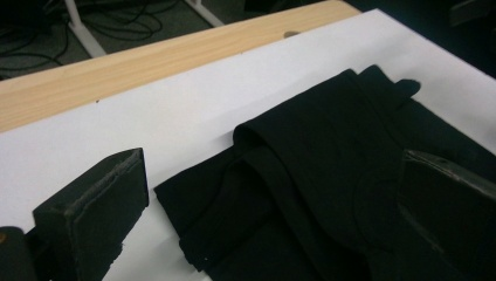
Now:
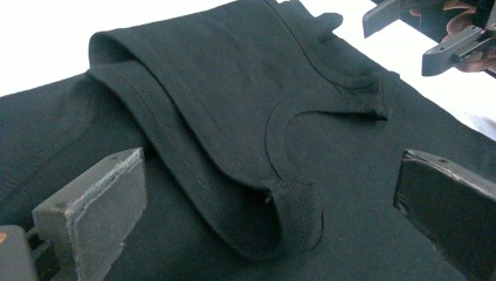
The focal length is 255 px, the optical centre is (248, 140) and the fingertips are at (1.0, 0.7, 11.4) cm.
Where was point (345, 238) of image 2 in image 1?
out of view
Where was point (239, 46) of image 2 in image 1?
[332, 124]
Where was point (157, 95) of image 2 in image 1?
[281, 173]
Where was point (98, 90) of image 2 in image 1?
[243, 168]
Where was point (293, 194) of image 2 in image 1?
[382, 262]
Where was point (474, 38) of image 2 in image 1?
out of view
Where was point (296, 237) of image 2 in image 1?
out of view
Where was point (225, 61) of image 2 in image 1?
[323, 140]
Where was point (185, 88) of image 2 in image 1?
[298, 165]
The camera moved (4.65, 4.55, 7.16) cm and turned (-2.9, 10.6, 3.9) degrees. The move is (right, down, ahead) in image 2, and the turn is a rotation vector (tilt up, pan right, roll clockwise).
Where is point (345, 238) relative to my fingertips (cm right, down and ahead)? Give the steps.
Match in image 1: out of view, so can't triangulate
Depth by eye ≈ 16.8 cm
Right of the camera = (x − centre x) × depth / focal length = (345 − 248) × 16.8 / 255 = 6.4 cm
Down from the camera = (y − centre y) × depth / focal length = (238 − 140) × 16.8 / 255 = 6.5 cm
From the fingertips = (right, down, depth) − fingertips = (6.4, 6.5, 16.8) − (1.0, 0.7, 11.4) = (5.4, 5.8, 5.4) cm
Between the fingers? no
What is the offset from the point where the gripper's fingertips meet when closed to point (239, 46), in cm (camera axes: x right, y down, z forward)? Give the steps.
Match in image 1: (332, 124)
Lens distortion: small
With the camera's turn undone = (332, 124) rotated by (2.9, -10.6, -3.9) degrees = (281, 108)
Parallax in y = 108 − 46 = 62 px
Pixels from centre = 108 − 140 = -32 px
Depth = (focal length × move down − pixels from centre × move ahead) / parallax = (255 × 4.55 − (-32) × 7.16) / 62 = (1160.25 − (-229.12)) / 62 = 1389.37 / 62 = 22.4 cm
Right of the camera = (x − centre x) × depth / focal length = (239 − 248) × 22.4 / 255 = -0.8 cm
Down from the camera = (y − centre y) × depth / focal length = (46 − 140) × 22.4 / 255 = -8.3 cm
From the fingertips = (right, down, depth) − fingertips = (-0.8, -8.3, 22.4) − (1.0, 0.7, 11.4) = (-1.8, -9.0, 11.0) cm
Between the fingers? no
